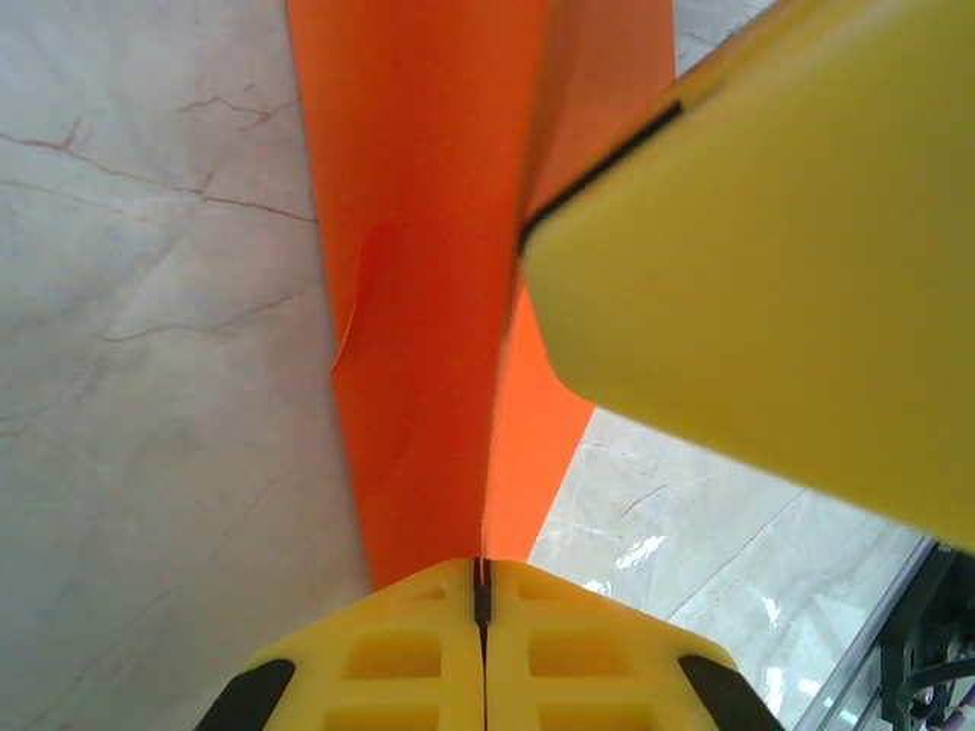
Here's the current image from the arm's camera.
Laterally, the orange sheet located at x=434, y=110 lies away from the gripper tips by 0.7cm to the left.
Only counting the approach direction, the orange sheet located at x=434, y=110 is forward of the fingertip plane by 3.2cm.
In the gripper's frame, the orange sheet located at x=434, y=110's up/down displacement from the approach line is 6.8cm up.
